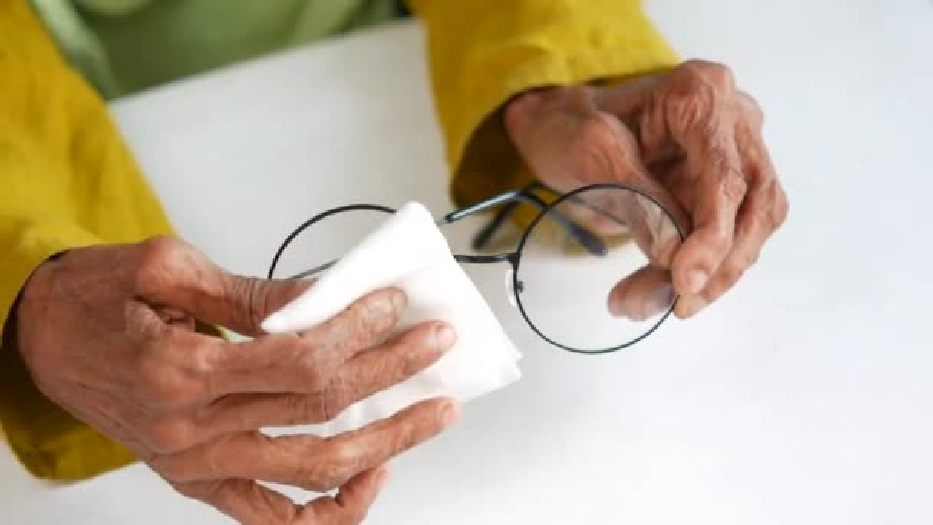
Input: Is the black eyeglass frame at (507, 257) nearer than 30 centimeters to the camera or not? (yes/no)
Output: no
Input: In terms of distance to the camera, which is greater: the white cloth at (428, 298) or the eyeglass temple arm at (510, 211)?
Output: The eyeglass temple arm, it's more distant.
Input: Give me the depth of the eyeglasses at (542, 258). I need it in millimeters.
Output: Roughly 516 millimeters.
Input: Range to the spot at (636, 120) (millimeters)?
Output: The camera is 518 millimeters from the spot at (636, 120).
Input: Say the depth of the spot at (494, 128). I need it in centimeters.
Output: Depth: 55.2 centimeters.
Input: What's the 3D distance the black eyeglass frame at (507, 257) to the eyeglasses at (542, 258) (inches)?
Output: Around 0.9 inches, point to point.
